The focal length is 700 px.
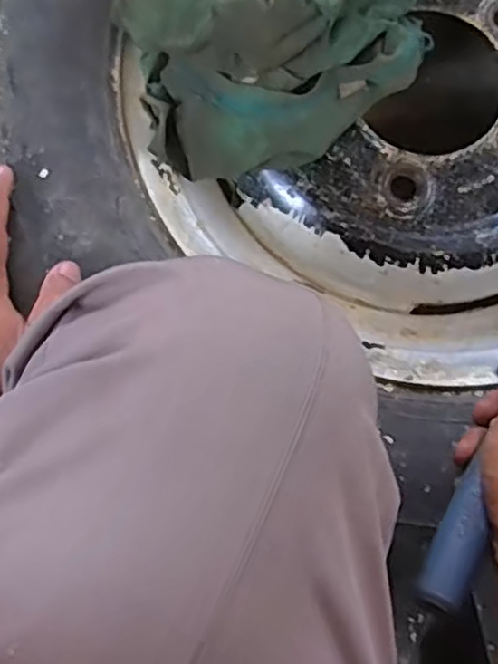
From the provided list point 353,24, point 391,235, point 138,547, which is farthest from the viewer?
point 391,235

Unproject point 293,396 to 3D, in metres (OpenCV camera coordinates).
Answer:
(0.015, 0.021, 0.236)

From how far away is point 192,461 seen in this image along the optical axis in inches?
9.07

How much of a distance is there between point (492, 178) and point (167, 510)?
37.9 cm

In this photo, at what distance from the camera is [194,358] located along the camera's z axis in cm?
23.2

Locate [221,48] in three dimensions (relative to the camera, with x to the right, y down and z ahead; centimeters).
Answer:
(-1.8, -18.1, 43.1)

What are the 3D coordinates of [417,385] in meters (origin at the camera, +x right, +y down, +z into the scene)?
(0.110, 0.034, 0.464)

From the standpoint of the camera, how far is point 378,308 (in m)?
0.521

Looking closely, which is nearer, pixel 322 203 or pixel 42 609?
pixel 42 609

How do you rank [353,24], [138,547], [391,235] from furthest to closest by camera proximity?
[391,235], [353,24], [138,547]

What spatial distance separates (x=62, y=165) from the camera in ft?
1.465

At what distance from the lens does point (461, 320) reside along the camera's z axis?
20.25 inches

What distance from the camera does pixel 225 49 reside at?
1.409 ft

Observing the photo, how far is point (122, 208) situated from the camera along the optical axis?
457mm

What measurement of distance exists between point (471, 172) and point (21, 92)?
32.0cm

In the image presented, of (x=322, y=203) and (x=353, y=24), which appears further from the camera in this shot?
(x=322, y=203)

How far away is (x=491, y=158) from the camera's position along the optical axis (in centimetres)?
50.3

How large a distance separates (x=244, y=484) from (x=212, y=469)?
1.1 centimetres

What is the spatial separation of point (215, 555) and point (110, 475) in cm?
4.2

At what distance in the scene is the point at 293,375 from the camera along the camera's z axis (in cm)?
23.7

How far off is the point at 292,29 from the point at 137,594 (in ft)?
1.033

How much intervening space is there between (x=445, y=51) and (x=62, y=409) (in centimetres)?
57.1

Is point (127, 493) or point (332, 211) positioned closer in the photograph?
point (127, 493)
